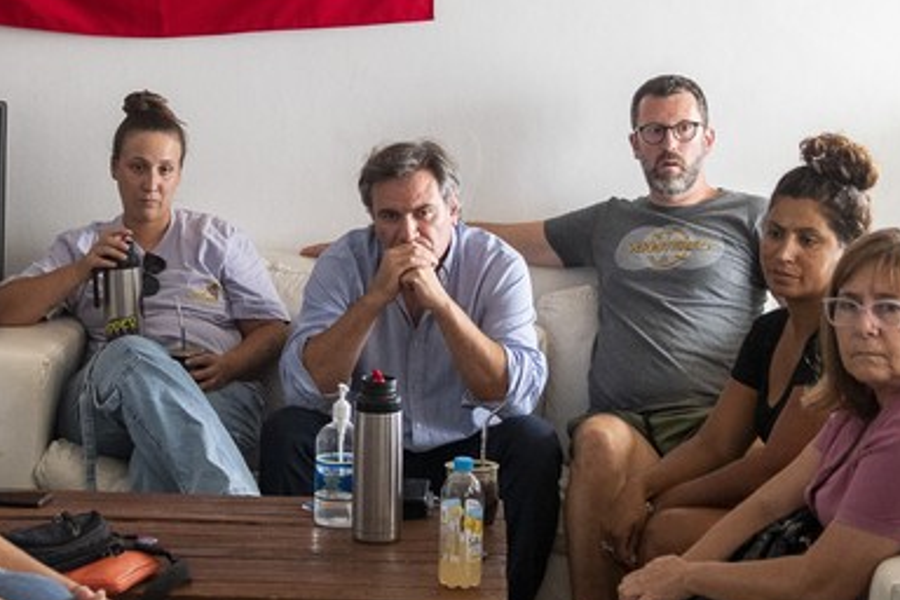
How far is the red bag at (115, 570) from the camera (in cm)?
303.1
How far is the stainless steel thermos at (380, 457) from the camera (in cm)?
324.8
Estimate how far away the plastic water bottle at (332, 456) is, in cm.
340.4
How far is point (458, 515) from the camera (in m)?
3.033
